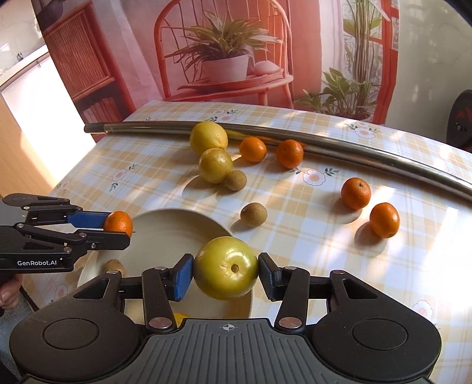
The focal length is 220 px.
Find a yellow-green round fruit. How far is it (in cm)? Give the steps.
Pixel: (227, 267)
Edge pixels: (225, 300), (227, 236)
Span in the image = sqrt((227 - 225)^2 + (300 - 236)^2) = 64 px
Physical span: about 3.9 cm
Distance = focal length * physical span / span in the image = 220 * 3.9 / 64 = 13.4 cm
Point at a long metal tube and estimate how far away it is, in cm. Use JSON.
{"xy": [354, 155], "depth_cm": 26.2}
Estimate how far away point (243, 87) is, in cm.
62.6
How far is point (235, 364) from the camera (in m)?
0.042
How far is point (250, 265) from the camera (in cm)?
12.8
